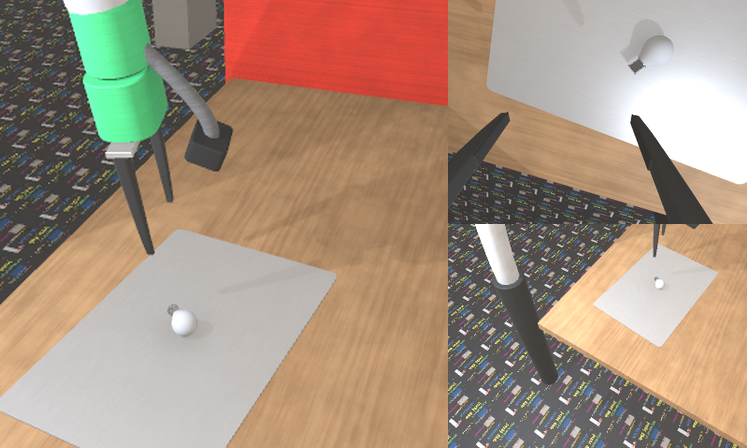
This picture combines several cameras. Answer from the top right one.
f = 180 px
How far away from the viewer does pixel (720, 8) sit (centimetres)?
15.3
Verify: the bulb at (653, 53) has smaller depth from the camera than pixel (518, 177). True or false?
true
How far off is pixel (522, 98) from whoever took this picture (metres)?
0.206
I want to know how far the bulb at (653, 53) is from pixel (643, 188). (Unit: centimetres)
18.3
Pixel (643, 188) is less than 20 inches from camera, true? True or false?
true
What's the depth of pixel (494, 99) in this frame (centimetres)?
21.2
